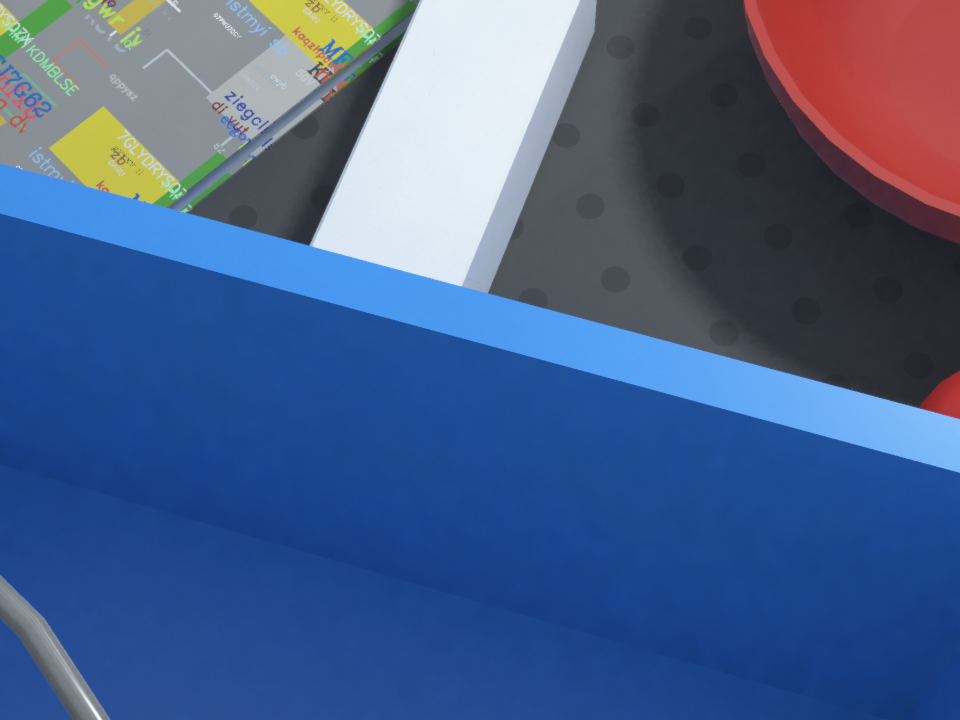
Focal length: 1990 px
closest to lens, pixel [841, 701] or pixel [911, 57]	pixel [841, 701]
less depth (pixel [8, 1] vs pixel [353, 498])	pixel [353, 498]
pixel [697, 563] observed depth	42.9 centimetres
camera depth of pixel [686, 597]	45.3 centimetres
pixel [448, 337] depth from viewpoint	35.6 centimetres
